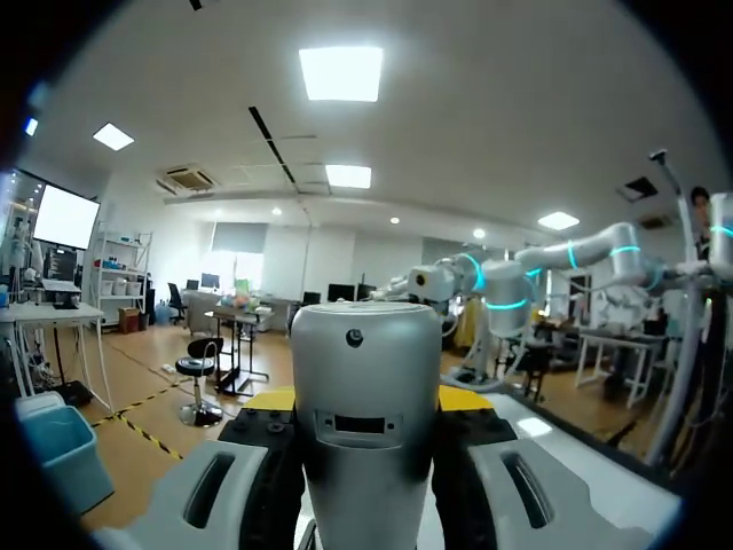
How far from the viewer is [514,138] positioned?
1752mm

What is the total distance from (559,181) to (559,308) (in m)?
2.99

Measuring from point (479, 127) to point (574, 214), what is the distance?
2632mm

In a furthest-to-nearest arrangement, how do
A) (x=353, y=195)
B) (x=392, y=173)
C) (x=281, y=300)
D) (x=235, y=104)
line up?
1. (x=281, y=300)
2. (x=353, y=195)
3. (x=392, y=173)
4. (x=235, y=104)

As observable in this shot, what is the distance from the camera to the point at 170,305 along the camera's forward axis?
3.69 m

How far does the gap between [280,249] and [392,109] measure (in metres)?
3.70

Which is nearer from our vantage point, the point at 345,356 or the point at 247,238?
the point at 345,356

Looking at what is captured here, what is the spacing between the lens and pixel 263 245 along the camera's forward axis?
183.69 inches

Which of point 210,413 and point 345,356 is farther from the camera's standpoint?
point 210,413

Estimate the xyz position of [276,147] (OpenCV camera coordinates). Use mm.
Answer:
(-1134, -1615, 2387)

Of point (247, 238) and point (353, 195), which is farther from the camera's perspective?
point (247, 238)

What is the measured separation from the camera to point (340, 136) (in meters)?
2.22

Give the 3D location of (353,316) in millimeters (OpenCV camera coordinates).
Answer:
(-5, 10, 69)

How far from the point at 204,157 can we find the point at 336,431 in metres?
3.65

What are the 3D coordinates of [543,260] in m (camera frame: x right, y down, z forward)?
(0.573, -0.077, 0.664)

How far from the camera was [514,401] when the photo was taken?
1.826 feet

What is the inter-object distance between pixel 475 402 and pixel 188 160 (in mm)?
3894

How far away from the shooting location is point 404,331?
0.229 feet

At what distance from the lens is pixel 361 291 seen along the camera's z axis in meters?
4.56

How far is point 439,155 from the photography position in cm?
238.6

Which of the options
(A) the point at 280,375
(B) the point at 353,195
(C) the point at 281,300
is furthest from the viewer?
(C) the point at 281,300

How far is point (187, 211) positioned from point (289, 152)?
11.076 ft

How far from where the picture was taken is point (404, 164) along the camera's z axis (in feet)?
8.91
